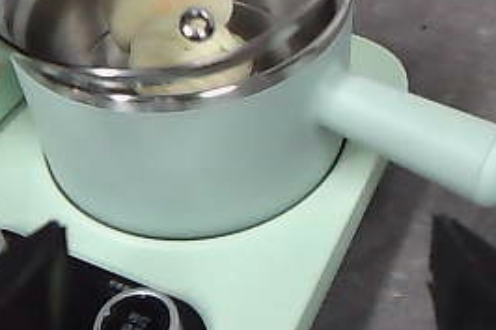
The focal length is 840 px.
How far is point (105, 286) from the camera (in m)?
0.353
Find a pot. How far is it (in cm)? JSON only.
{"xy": [189, 165], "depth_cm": 34.0}
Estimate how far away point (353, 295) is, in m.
0.409
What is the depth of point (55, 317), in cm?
11.5
